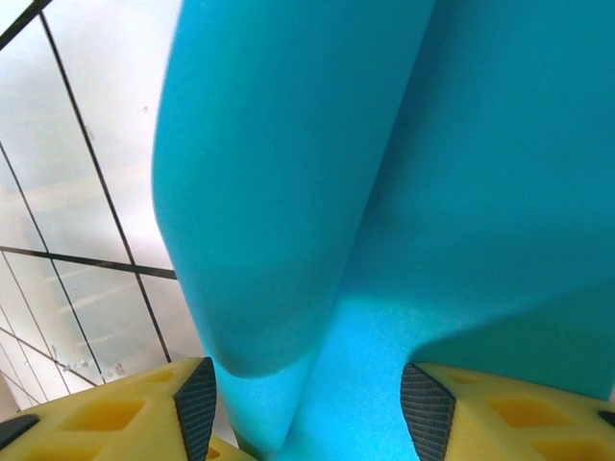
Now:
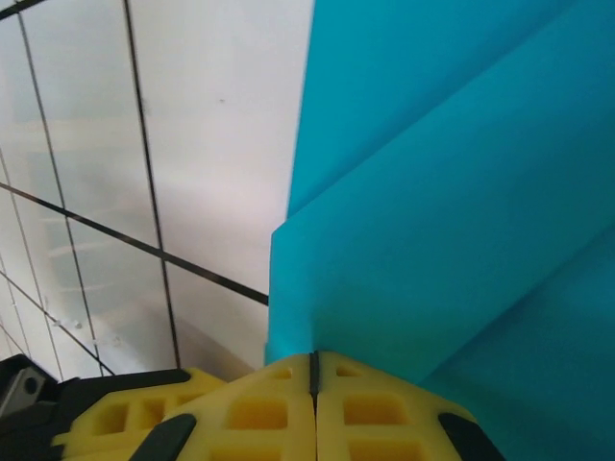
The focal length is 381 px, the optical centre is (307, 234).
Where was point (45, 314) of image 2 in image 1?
[55, 362]
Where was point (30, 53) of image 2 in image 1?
out of view
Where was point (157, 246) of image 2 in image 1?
[129, 262]
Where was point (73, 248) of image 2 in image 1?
[64, 288]
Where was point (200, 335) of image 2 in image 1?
[184, 338]
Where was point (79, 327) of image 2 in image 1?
[85, 365]
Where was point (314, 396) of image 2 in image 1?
on the gripper
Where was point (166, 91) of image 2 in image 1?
[102, 113]
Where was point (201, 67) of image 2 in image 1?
[123, 83]
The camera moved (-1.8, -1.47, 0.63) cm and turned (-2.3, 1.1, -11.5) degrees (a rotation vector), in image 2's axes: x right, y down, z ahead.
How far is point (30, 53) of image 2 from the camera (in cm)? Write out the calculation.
Match in image 1: out of view, so can't triangulate
Depth ≈ 18.2 cm
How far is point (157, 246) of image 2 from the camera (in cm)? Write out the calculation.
Match in image 1: (129, 262)
Lens distortion: small
With the camera's turn undone = (129, 262) rotated by (2.3, -1.1, 11.5) degrees = (120, 210)
Disparity in x = 120 − 157 = -37 px
Pixels from centre = 120 − 307 = -187 px
Depth = (focal length × move right − pixels from centre × move ahead) / disparity = (381 × (-1.8) − (-187) × 0.63) / (-37) = (-685.8 − (-117.81)) / (-37) = -567.99 / (-37) = 15.4 cm
